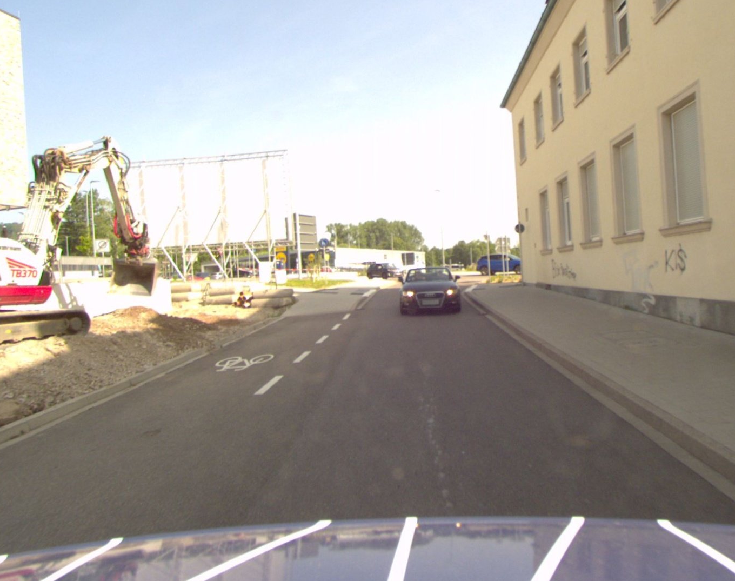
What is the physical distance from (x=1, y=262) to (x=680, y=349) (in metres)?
9.84

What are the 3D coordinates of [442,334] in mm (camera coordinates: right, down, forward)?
(1786, 994, 11004)

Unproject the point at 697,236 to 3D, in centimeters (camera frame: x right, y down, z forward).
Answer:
(558, -90, 771)

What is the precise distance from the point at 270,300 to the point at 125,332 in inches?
277

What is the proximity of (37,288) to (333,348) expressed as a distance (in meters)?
5.12

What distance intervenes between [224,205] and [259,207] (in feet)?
4.30

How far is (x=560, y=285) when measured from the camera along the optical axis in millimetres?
16184

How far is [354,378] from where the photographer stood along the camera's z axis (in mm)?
7514

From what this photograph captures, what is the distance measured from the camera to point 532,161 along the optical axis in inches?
747

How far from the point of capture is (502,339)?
9895 millimetres

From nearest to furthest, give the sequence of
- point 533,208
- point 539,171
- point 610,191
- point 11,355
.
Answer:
point 11,355
point 610,191
point 539,171
point 533,208

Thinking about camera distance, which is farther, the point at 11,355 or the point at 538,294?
the point at 538,294

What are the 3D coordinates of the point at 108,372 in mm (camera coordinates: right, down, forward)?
(-4008, 1270, 8268)

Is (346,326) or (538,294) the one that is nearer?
(346,326)

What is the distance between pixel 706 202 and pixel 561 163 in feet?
26.3

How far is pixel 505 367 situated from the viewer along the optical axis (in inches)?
297

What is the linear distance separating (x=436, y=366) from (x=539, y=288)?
12.7m

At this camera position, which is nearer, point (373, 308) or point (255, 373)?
point (255, 373)

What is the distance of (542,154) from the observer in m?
17.3

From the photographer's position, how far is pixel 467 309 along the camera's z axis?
15537 millimetres

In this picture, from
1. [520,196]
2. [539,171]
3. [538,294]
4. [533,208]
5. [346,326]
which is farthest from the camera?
[520,196]

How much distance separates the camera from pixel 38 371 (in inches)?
287

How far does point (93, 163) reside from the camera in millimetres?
10378
